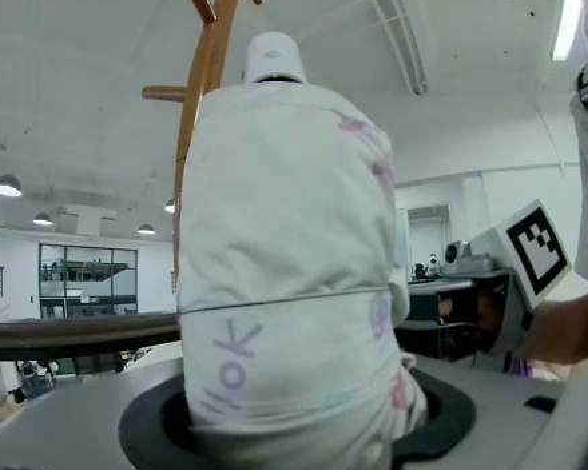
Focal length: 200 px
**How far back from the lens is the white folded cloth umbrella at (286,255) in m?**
0.07

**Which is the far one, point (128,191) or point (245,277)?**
point (128,191)

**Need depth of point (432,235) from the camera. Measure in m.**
4.19

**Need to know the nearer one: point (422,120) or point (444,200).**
point (422,120)

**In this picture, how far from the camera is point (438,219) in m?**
4.14

